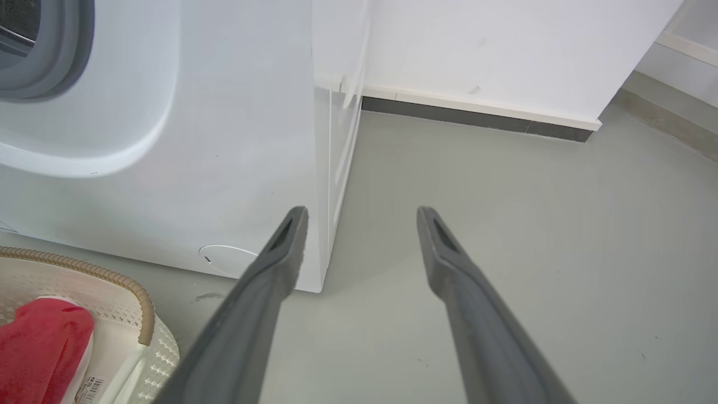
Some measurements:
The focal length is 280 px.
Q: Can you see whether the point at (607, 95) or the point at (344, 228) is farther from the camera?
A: the point at (607, 95)
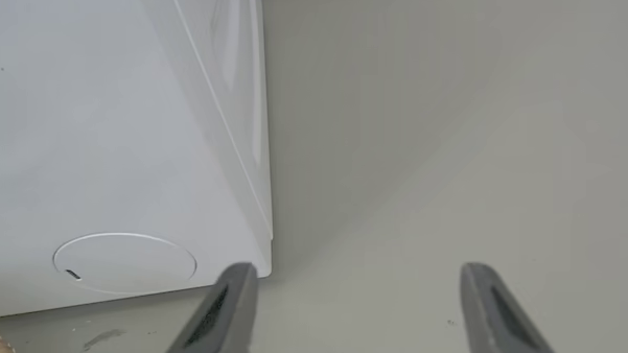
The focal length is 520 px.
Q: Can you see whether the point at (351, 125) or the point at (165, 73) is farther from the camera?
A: the point at (351, 125)
